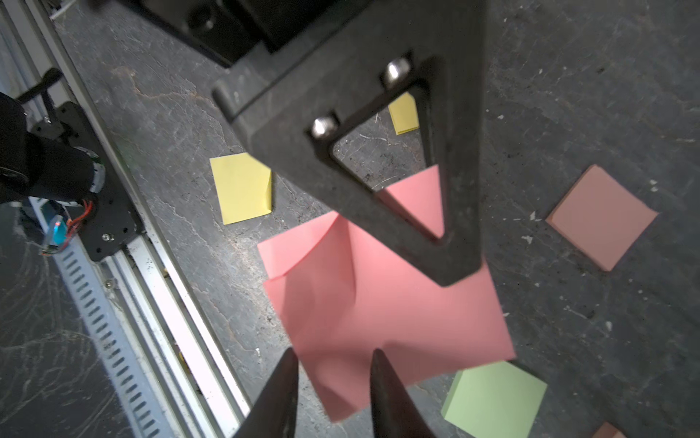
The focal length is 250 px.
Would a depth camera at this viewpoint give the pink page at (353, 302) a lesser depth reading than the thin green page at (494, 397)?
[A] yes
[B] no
[A] yes
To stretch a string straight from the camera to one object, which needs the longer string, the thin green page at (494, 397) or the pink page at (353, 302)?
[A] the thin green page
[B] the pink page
[A] the thin green page
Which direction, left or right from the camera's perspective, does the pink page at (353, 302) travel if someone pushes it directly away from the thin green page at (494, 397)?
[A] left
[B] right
[A] left
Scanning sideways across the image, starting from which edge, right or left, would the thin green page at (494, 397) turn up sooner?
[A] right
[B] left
[A] right
